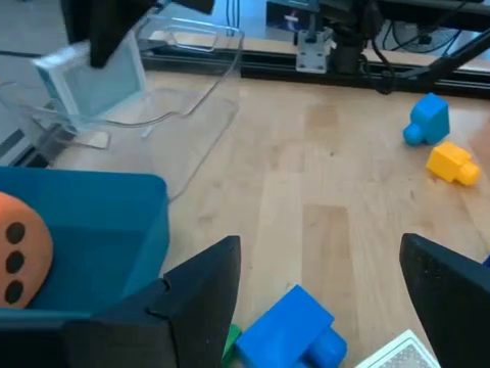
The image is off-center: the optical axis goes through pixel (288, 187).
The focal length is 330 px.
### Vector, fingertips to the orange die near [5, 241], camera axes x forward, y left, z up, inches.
(4.8, 8.3, -0.8)

